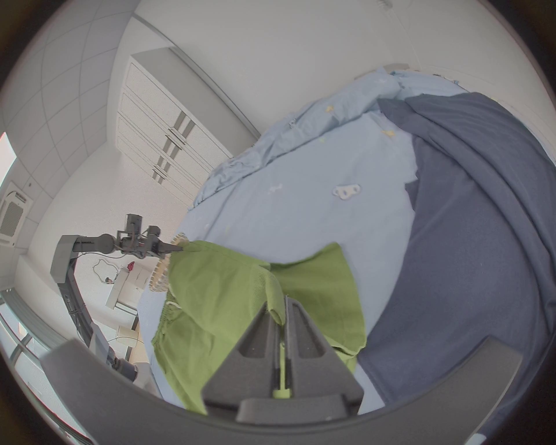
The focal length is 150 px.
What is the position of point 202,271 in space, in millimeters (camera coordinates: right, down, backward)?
(-155, 101, -284)

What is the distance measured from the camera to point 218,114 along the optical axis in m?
1.222

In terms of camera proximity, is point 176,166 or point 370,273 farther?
point 176,166

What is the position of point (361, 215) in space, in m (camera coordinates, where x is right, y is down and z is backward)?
(0.129, -0.012, -0.212)

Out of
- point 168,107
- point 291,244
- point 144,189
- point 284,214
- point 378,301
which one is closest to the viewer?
point 378,301

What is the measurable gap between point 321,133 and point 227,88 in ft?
4.765

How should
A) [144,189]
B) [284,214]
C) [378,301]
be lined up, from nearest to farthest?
[378,301] < [284,214] < [144,189]

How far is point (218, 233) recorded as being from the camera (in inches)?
19.84

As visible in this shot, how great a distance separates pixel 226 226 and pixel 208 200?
1.899 ft

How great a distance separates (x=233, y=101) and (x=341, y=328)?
6.240ft

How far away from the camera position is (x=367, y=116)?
0.359 meters

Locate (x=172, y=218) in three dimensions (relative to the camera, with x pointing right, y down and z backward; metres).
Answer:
(-1.918, -0.082, -2.412)

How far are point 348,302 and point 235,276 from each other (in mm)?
175

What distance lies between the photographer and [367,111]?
37.6 cm

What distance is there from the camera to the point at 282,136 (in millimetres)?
576

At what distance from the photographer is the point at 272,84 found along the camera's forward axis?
43.13 inches

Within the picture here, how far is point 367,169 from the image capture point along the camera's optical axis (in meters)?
0.252

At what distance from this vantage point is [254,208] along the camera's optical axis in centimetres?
44.2

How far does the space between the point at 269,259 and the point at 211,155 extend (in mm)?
1453

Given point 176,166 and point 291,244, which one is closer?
point 291,244

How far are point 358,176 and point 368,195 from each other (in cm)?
5.7

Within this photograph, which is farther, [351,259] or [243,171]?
[243,171]

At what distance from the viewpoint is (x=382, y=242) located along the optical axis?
16.8cm
